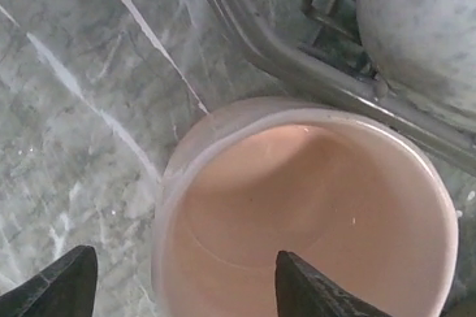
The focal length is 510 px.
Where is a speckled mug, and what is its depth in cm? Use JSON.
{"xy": [463, 5], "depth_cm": 12.5}
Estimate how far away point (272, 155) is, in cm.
22.2
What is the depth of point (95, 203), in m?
0.23
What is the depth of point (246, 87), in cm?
21.7
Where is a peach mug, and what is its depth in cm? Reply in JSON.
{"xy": [307, 228], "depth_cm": 22.2}
